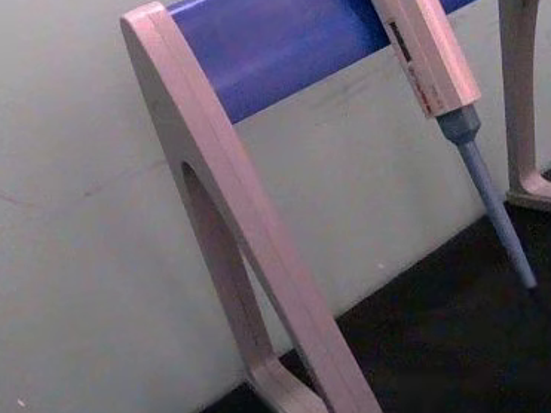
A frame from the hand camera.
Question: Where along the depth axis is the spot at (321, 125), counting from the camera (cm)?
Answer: 43.3 centimetres.

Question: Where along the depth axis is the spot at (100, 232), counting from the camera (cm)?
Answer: 39.0 centimetres.

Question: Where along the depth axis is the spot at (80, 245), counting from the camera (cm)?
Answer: 38.7 centimetres.

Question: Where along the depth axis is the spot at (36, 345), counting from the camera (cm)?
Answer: 39.4 centimetres.

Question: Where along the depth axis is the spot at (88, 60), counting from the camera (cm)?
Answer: 35.5 centimetres.

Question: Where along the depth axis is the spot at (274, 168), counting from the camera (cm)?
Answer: 42.4 centimetres.

